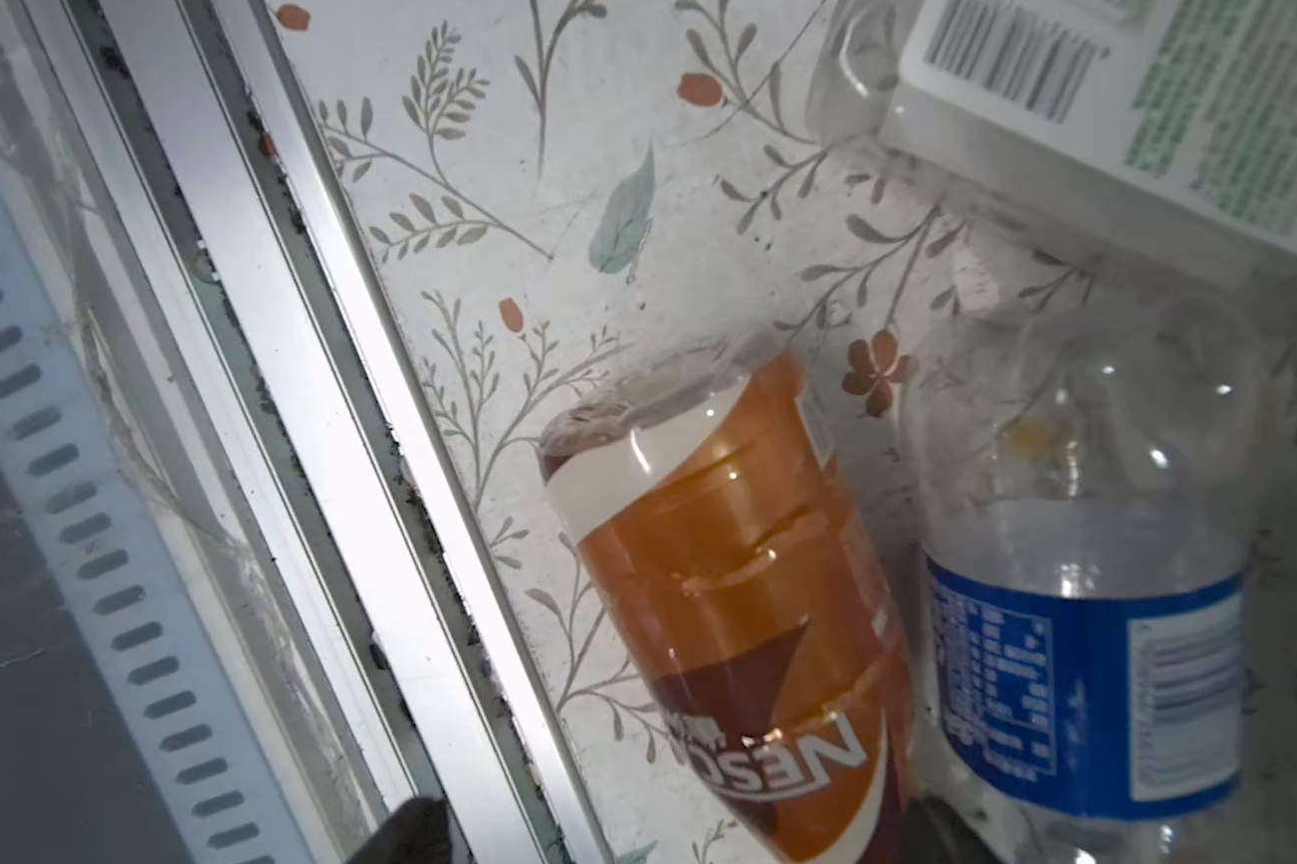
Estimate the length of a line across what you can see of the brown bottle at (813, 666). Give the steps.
Real size ≈ 5.1 cm
Opposite edges: (664, 724), (902, 632)
Size in the image = √((902 - 664)² + (724 - 632)²) = 255 px
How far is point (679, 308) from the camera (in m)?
0.173
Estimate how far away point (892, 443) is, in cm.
17.3
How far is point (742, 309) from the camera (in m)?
0.171
